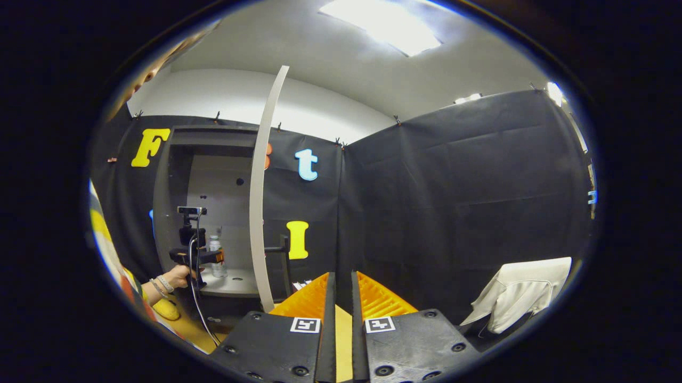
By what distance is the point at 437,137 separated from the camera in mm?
700

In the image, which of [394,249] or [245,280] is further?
[394,249]

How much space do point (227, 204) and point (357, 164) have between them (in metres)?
0.865

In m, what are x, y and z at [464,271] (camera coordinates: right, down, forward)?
(0.507, 0.354, 0.508)

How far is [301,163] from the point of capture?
106.6cm

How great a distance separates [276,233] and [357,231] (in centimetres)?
49.8

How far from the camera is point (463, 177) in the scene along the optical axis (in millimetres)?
590

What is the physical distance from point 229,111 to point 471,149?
5.394 feet

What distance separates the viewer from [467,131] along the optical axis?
571 millimetres

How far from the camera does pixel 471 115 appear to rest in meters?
0.546

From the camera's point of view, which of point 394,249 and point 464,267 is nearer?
point 464,267

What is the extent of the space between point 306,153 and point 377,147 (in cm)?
47.3

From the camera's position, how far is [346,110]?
5.817 ft

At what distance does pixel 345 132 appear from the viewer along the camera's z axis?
1694 millimetres

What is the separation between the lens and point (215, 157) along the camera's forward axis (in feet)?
1.971

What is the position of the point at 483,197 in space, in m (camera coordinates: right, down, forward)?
(0.559, 0.008, 0.509)

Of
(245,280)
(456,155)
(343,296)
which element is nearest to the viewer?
(245,280)

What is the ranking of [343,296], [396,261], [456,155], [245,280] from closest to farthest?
[245,280] → [456,155] → [396,261] → [343,296]

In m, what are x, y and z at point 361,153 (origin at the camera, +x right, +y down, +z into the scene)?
(0.132, -0.332, 1.155)

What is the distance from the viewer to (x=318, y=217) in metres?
1.073

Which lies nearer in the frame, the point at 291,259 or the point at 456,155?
the point at 456,155

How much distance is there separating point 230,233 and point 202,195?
225mm

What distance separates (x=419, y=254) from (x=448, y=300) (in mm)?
310
